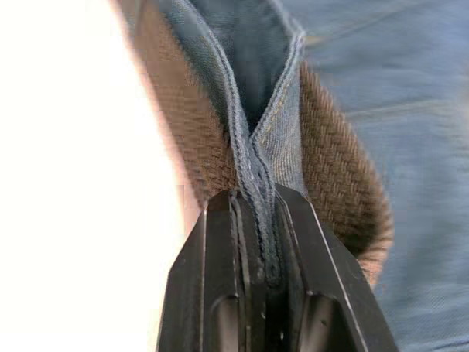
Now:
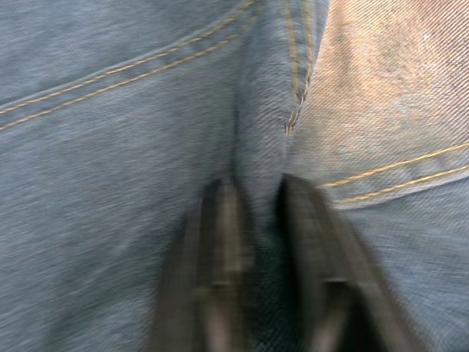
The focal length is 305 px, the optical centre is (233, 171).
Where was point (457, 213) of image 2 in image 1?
out of view
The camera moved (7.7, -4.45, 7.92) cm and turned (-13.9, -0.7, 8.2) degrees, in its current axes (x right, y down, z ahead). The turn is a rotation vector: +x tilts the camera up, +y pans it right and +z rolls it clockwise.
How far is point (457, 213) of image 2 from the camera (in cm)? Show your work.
Same point in image 1: out of view, so can't triangulate
Estimated depth ≈ 9.0 cm
